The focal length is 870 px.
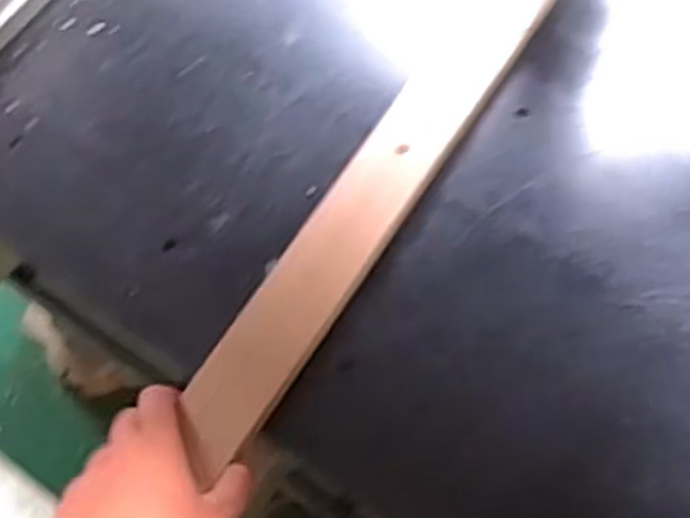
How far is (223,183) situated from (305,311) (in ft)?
0.407

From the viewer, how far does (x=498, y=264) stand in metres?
0.581

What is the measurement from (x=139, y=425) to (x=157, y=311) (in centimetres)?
10.9

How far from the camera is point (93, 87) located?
26.10 inches

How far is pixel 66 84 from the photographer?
2.181 ft

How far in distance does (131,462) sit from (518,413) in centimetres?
23.1

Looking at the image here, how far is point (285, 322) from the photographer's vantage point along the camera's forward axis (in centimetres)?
55.8

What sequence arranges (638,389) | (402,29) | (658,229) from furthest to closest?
(402,29) → (658,229) → (638,389)

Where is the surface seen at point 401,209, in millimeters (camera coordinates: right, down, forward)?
(38, -33, 582)

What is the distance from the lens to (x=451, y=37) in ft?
2.112

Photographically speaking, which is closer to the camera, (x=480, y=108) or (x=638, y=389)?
(x=638, y=389)

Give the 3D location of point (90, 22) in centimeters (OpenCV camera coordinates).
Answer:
(-20.0, -18.6, 68.3)

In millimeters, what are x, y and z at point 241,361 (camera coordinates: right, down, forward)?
(-64, 64, 551)

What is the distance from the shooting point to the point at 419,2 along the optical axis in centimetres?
66.4

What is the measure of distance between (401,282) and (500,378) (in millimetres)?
88

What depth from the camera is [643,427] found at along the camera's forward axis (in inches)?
20.79

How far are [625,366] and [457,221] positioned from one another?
5.65 inches

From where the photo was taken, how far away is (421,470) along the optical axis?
541 mm

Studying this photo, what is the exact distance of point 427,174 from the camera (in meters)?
0.590

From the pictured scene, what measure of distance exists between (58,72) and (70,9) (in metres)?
0.056

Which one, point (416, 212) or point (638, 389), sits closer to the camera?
point (638, 389)

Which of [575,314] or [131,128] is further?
[131,128]

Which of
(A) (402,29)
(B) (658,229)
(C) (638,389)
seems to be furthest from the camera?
(A) (402,29)
